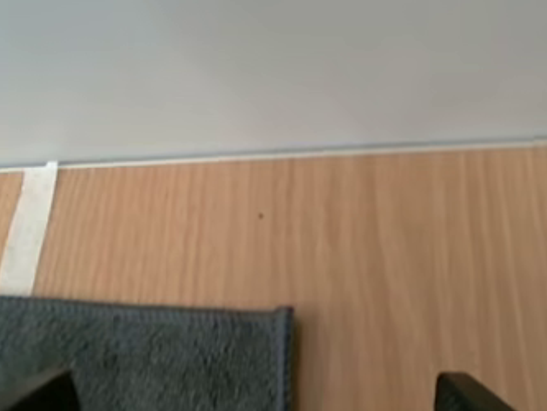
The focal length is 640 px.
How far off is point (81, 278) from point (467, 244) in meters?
0.109

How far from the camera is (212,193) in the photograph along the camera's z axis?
0.190 metres

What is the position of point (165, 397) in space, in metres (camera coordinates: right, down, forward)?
(-0.028, 0.050, 0.166)

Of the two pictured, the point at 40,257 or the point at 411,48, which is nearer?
the point at 411,48

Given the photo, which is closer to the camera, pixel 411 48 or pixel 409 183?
pixel 411 48

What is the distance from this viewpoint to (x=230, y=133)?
0.180 m

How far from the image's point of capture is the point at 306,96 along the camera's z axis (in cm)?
16.0

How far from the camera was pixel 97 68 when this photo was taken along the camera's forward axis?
15.6 cm

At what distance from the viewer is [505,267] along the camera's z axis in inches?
6.31

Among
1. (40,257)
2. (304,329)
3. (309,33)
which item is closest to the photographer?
(309,33)

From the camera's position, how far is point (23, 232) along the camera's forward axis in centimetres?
19.9

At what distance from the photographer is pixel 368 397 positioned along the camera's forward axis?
0.508ft

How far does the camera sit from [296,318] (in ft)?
0.551

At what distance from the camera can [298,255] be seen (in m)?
0.175

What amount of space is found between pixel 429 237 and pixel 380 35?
0.192 feet

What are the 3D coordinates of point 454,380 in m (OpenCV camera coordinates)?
(0.031, 0.030, 0.105)

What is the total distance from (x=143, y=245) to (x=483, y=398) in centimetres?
11.7

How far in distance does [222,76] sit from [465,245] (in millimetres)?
76

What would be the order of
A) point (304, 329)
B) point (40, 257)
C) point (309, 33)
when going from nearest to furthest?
point (309, 33) < point (304, 329) < point (40, 257)

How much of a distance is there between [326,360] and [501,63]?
0.276ft

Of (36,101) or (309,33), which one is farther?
(36,101)

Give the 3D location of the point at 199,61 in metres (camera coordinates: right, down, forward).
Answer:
(-0.017, -0.033, 0.151)

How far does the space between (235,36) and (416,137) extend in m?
0.060
